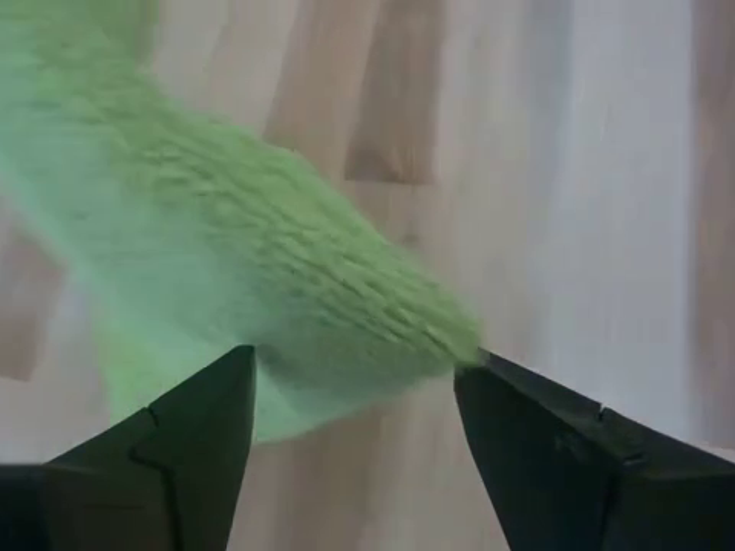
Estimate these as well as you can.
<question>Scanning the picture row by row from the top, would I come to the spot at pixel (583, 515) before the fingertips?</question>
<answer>No.</answer>
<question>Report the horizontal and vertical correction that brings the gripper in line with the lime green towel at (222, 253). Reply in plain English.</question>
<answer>Move the gripper 29 mm left and 23 mm up.</answer>
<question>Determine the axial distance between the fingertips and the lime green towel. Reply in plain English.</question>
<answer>I'd say 9 mm.</answer>
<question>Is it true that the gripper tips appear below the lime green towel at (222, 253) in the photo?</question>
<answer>Yes.</answer>
